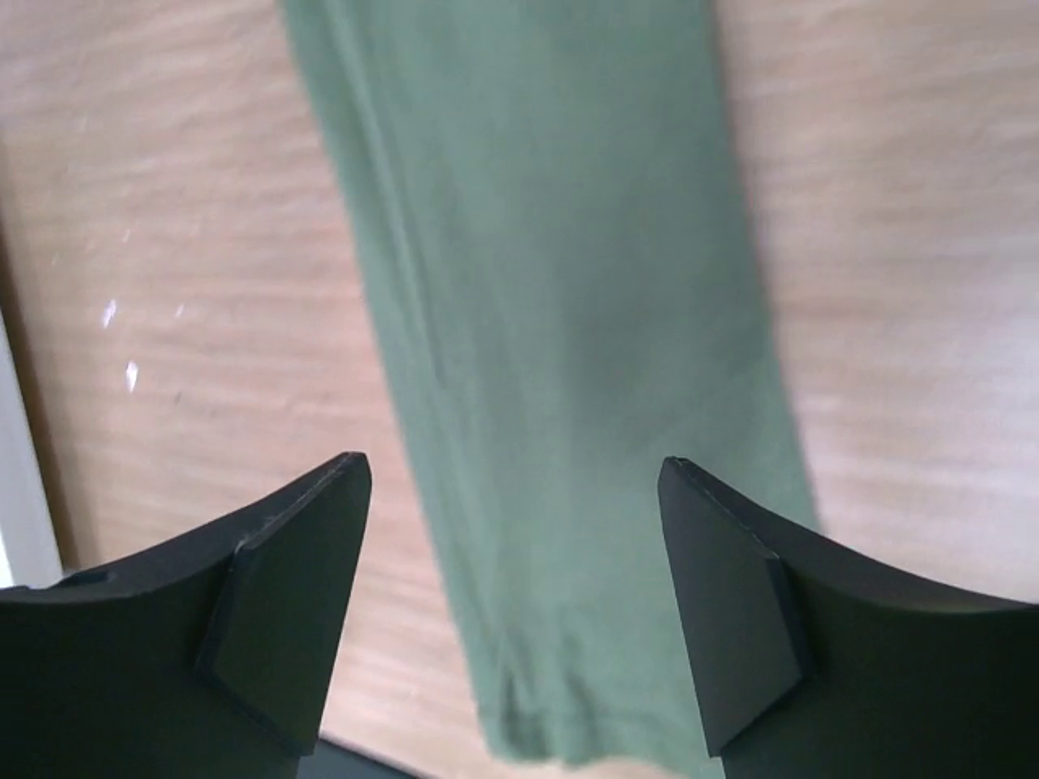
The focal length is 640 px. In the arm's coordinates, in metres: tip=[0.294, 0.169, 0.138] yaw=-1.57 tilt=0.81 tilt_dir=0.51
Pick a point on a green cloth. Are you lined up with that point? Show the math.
Green cloth: pixel (531, 150)
Where the gripper would land if lowered straight down: (654, 382)
Error right in the image ≈ -0.054 m
Error up in the image ≈ 0.092 m
Image right, in the arm's axes = (cos(yaw), sin(yaw)) = (cos(-1.57), sin(-1.57)) = (0.001, -1.000)
Image up, in the arm's axes = (-sin(yaw), cos(yaw)) = (1.000, 0.001)
Move = error right · image right + error up · image up = -0.054 · (0.001, -1.000) + 0.092 · (1.000, 0.001) = (0.092, 0.054) m
New position = tip + move = (0.294, 0.169) + (0.092, 0.054) = (0.386, 0.223) m
Length of the move = √(0.092² + 0.054²) = 0.107 m
Lined up (within 0.02 m)? 0.107 ≥ 0.02, so no
